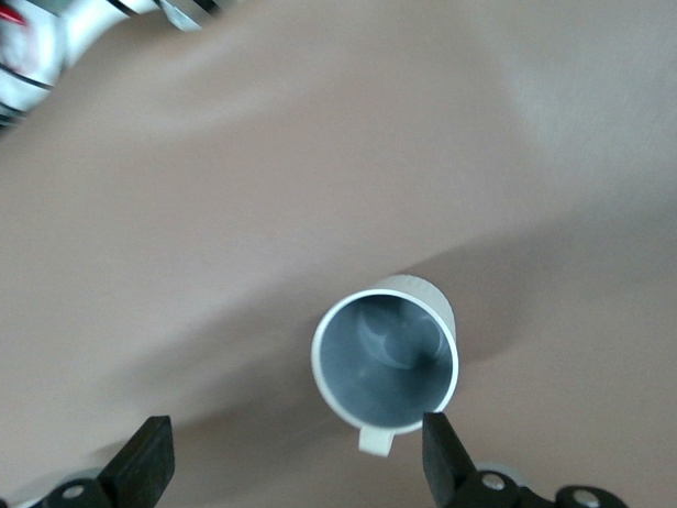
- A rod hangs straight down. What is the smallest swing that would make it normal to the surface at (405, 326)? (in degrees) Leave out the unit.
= 2
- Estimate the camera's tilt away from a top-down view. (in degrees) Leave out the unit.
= 15
